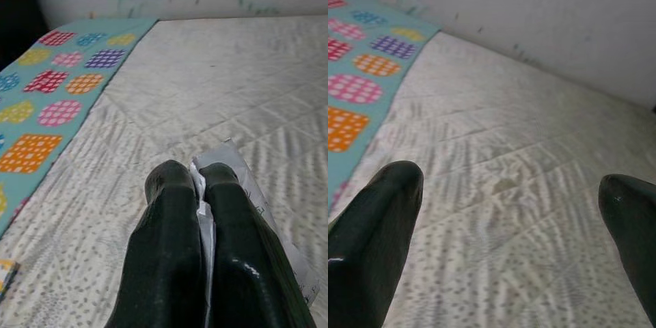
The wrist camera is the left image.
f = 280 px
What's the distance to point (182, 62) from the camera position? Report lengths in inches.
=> It's roughly 37 in from the lens.
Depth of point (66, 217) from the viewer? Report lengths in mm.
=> Approximately 551 mm.
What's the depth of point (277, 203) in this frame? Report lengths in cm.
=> I'd estimate 50 cm.
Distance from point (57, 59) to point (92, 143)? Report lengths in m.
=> roughly 0.56 m
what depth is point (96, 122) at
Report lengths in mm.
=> 764 mm.
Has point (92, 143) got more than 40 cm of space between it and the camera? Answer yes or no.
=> yes
